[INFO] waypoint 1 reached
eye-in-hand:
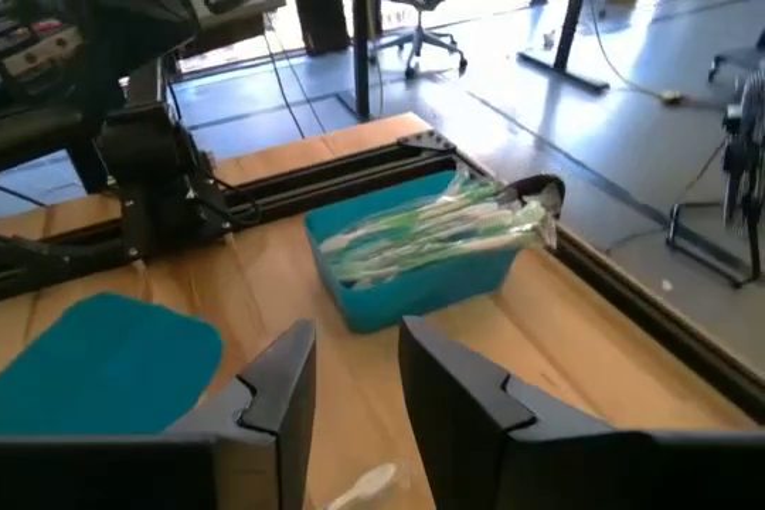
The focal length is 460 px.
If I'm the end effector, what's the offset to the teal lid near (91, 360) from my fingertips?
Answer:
22.5 cm left, 18.6 cm down, 26.8 cm forward
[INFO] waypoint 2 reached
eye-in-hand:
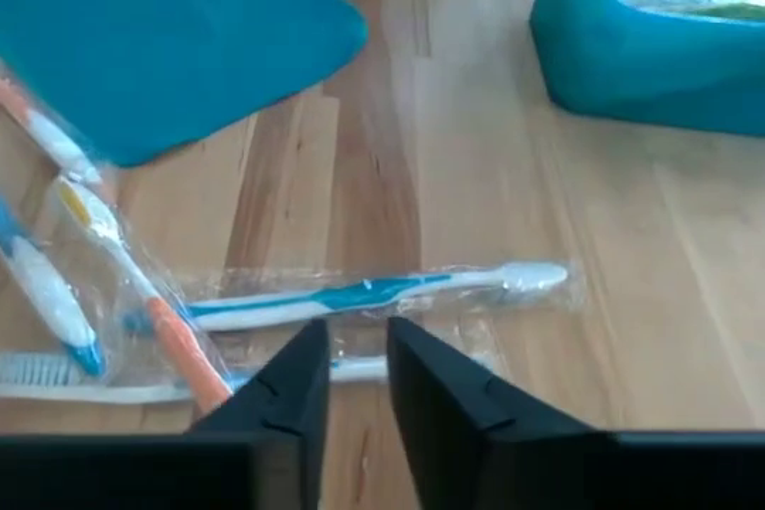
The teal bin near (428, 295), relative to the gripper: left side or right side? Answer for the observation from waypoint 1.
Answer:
right
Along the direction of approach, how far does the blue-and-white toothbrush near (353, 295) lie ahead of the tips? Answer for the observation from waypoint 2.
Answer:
7.3 cm
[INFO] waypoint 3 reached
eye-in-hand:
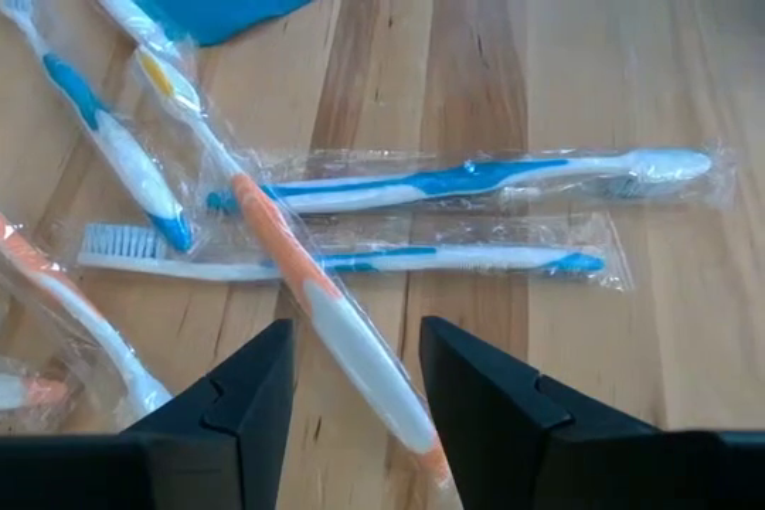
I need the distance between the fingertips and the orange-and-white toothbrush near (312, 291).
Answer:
4.2 cm
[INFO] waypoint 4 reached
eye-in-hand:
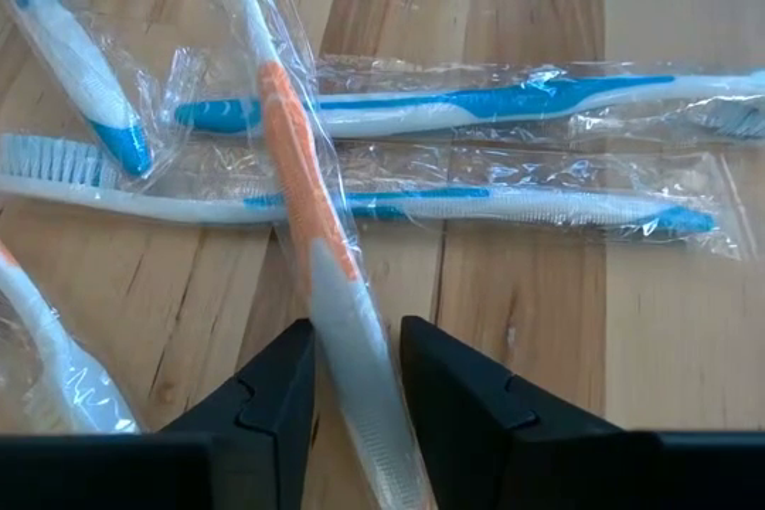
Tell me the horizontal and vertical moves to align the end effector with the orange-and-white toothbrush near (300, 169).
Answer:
1.5 cm left, 3.7 cm up
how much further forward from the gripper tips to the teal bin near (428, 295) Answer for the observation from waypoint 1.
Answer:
28.2 cm
